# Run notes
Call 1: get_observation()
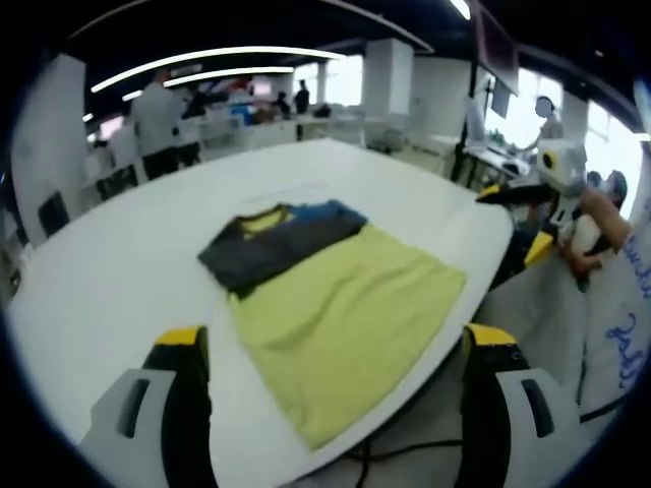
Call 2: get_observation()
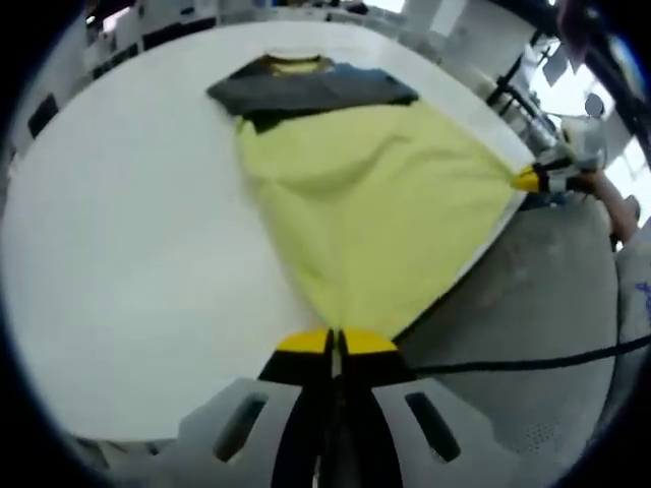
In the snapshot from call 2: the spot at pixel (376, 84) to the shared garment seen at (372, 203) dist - 0.27 m
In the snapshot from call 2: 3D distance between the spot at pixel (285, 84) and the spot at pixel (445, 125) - 0.26 m
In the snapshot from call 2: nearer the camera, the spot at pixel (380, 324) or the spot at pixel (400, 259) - the spot at pixel (380, 324)
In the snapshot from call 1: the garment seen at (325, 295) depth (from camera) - 0.32 m
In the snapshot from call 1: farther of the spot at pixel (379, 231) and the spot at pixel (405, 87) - the spot at pixel (405, 87)
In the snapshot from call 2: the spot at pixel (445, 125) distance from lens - 0.29 m
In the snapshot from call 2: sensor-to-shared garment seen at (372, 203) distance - 0.19 m
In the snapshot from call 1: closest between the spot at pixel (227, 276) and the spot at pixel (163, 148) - the spot at pixel (227, 276)
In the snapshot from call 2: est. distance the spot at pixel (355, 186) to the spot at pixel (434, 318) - 0.14 m
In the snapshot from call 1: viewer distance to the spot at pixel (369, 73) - 3.56 m
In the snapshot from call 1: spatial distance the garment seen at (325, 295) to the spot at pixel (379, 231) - 0.21 m
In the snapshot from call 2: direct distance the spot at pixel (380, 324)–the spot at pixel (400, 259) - 0.06 m
